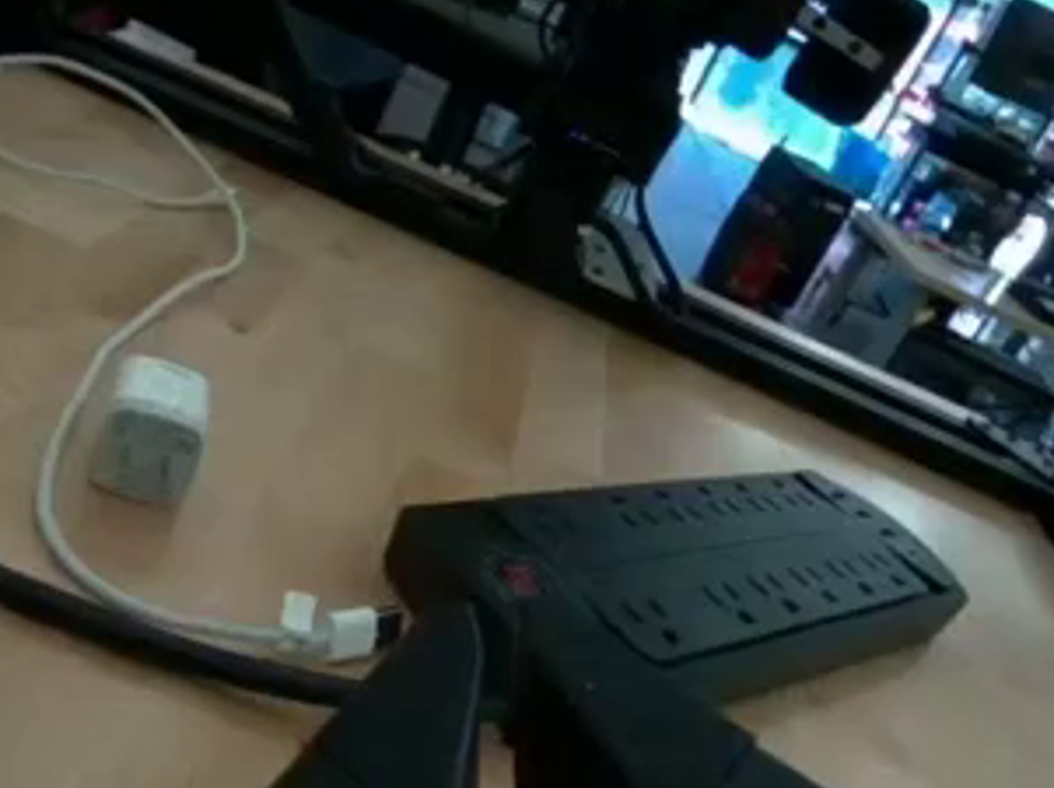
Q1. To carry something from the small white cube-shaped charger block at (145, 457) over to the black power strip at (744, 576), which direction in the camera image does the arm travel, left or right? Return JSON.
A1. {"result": "right"}

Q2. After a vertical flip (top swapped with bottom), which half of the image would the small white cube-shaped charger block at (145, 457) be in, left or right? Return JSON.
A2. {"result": "left"}

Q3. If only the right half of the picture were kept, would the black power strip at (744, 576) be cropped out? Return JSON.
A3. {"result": "no"}

